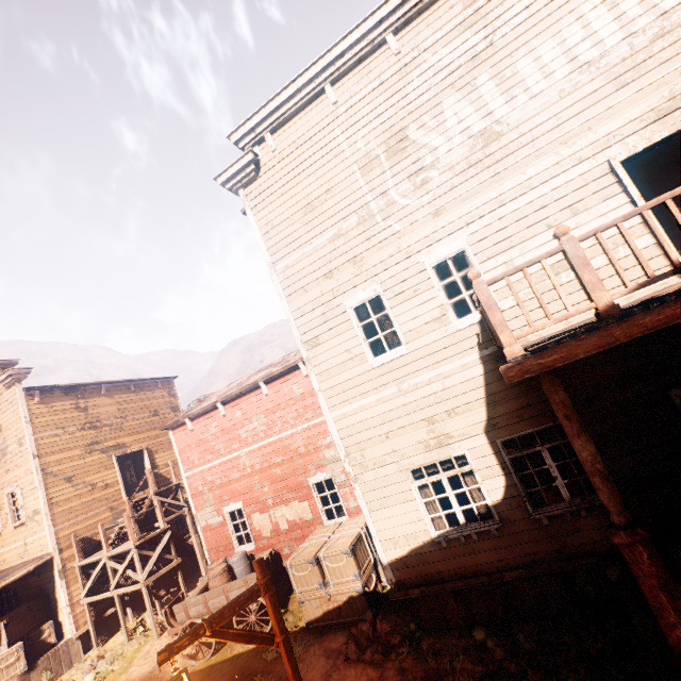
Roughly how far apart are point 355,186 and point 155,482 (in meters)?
18.7

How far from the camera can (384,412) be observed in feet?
25.1

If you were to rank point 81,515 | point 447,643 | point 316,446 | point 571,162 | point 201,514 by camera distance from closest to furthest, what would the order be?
point 571,162 < point 447,643 < point 316,446 < point 201,514 < point 81,515

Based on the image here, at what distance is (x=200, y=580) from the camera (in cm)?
1160

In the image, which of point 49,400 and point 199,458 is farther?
point 49,400

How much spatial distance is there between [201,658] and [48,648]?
25.9 feet

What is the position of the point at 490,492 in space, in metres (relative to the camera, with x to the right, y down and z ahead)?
(2.98, 3.02, 6.79)

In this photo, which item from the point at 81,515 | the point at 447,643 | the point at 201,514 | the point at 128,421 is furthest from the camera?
the point at 128,421

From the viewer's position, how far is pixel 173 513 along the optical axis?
17656mm

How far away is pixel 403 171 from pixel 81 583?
759 inches

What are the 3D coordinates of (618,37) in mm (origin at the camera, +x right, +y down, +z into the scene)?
(5028, -5470, 6152)

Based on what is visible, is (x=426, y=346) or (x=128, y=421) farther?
(x=128, y=421)

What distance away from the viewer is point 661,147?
7.44 metres

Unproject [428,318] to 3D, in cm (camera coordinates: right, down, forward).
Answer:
(189, -47, 733)

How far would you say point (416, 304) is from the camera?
7.43m

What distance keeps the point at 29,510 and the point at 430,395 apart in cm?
1788

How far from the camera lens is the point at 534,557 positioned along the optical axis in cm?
646

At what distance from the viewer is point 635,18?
607 centimetres

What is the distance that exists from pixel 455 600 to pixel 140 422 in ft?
60.3

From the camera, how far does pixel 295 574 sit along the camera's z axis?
9.29 metres

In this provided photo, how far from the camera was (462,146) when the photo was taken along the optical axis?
7.16 m

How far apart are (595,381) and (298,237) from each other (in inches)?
277

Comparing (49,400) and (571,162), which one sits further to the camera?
(49,400)
